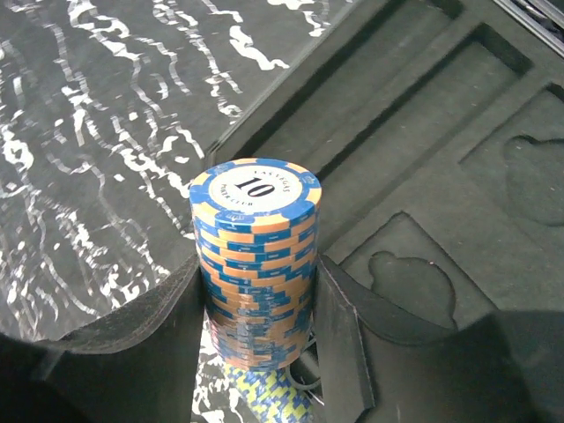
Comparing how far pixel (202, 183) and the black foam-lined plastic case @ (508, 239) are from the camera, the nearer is pixel (202, 183).
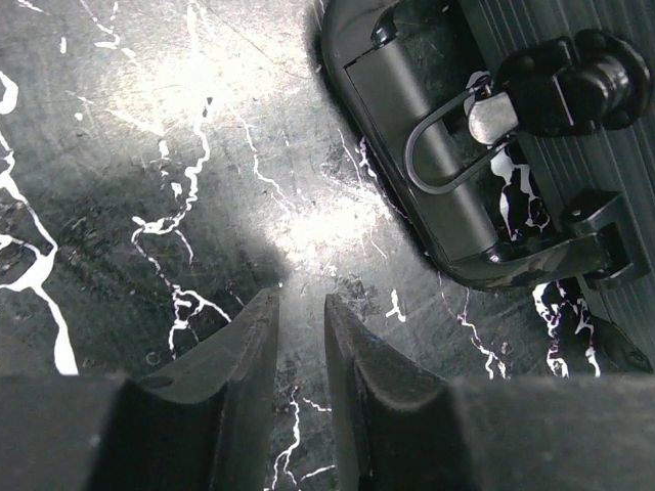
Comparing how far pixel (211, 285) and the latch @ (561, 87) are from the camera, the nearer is the latch @ (561, 87).
